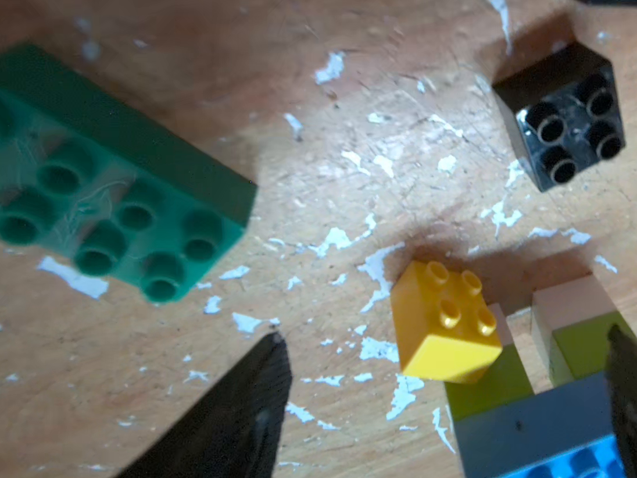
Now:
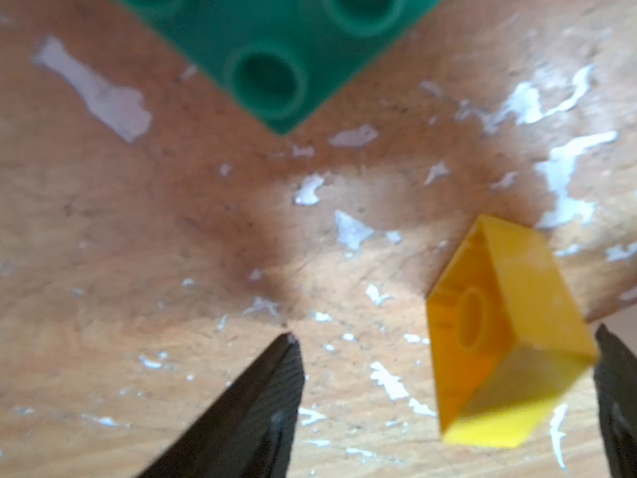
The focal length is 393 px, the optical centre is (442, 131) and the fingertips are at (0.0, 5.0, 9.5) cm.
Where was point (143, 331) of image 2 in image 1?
[116, 404]
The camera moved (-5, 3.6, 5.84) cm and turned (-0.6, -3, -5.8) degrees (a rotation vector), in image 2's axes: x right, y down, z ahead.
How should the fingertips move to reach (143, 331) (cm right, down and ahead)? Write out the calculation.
In image 1: (116, 404)
Lens distortion: small, but non-square pixels can throw off triangulation
Depth: about 9.6 cm
Right of the camera: about -7.4 cm
Down from the camera: about 4.6 cm
Offset = (right, down, depth) - fingertips = (-7.4, 4.6, 9.6) - (0.0, 5.0, 9.5) = (-7.4, -0.4, 0.1) cm
Would closing now pinch that exact spot? no
